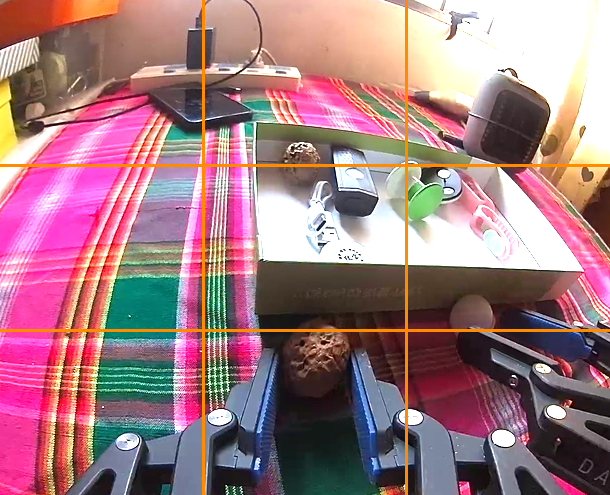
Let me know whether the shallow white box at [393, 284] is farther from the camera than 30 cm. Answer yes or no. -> no
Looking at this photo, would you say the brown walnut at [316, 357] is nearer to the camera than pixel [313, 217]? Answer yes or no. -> yes
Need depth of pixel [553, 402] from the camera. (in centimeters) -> Pixel [553, 402] sits about 7.3 cm away.
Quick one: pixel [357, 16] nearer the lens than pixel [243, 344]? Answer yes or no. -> no
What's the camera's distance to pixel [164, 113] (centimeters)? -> Somewhere near 30.2 cm.
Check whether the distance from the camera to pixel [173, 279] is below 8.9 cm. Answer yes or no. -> no
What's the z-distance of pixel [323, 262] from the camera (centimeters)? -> 11.9 cm.
